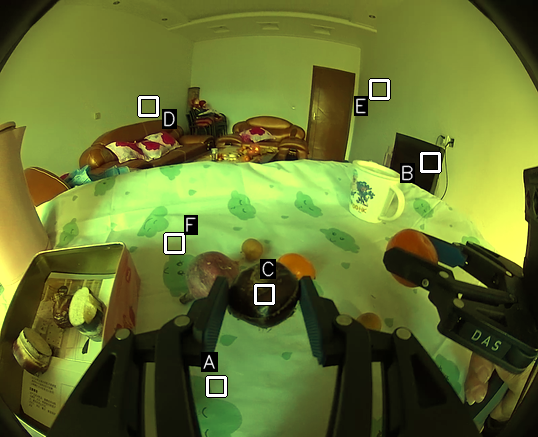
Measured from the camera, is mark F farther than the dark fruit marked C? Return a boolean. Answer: True
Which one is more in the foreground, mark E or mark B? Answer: mark B
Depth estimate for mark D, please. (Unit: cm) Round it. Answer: 256
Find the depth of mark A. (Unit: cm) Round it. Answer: 11
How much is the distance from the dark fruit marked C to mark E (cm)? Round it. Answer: 352
